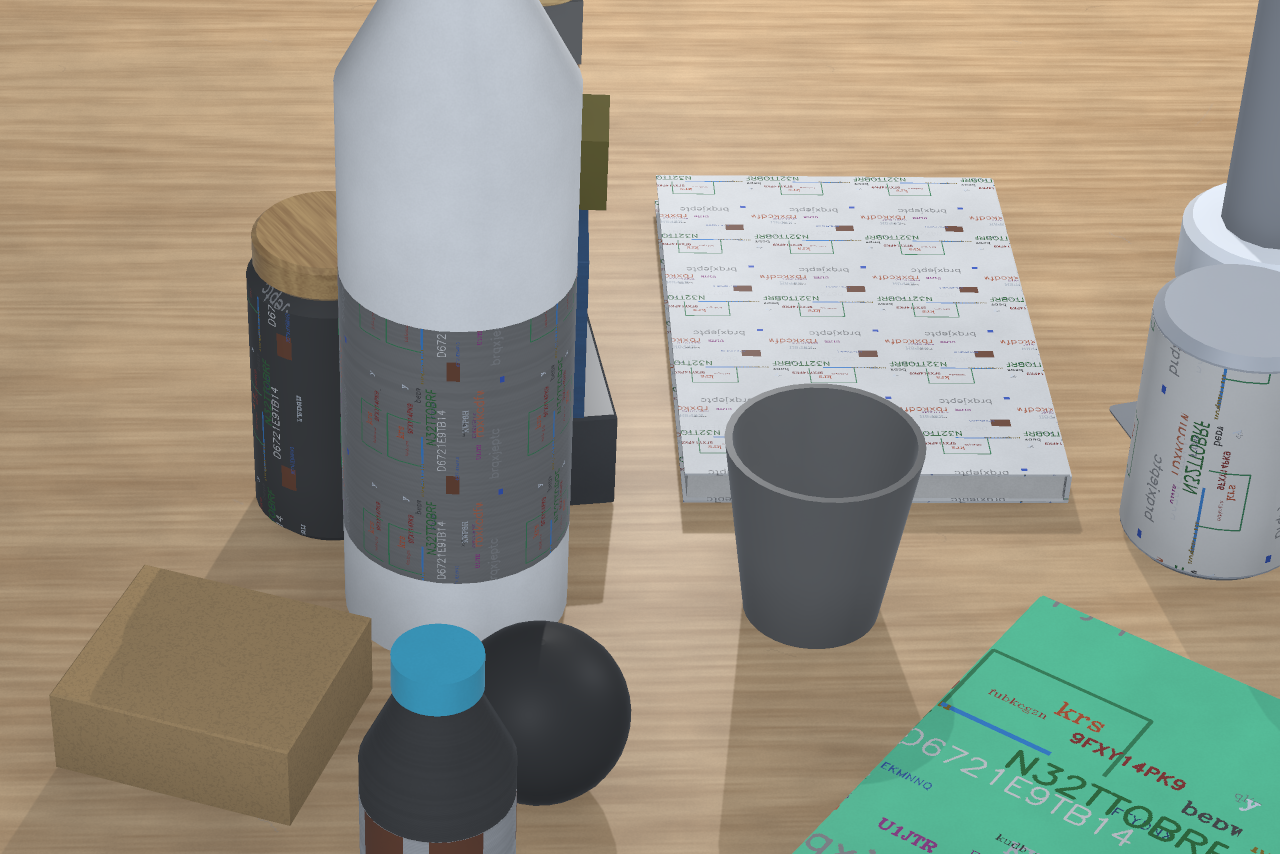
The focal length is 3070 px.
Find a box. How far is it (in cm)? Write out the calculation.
Position in the image: (213, 694)
Edge pixels: (76, 658), (349, 726)
Apparent span = sqrt((349 - 76)^2 + (726 - 658)^2) = 281 px
True span: about 10.4 cm
Depth = focal length * true span / apparent span = 3070 * 10.4 / 281 = 113.6 cm
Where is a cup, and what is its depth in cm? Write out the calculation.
Position in the image: (812, 542)
Edge pixels: (819, 383), (846, 644)
Apparent span = sqrt((846 - 819)^2 + (644 - 383)^2) = 262 px
True span: about 10.3 cm
Depth = focal length * true span / apparent span = 3070 * 10.3 / 262 = 120.7 cm
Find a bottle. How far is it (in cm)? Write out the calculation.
Position in the image: (437, 754)
Edge pixels: (363, 739), (512, 739)
Apparent span = 512 - 363 = 149 px
True span: about 4.8 cm
Depth = focal length * true span / apparent span = 3070 * 4.8 / 149 = 98.9 cm
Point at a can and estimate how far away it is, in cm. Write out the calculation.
Position in the image: (1209, 427)
Edge pixels: (1199, 268), (1199, 577)
Apparent span = 577 - 268 = 309 px
True span: about 12.5 cm
Depth = focal length * true span / apparent span = 3070 * 12.5 / 309 = 124.2 cm
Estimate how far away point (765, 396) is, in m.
1.20
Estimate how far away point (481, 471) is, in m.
1.13
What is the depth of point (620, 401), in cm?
132.9
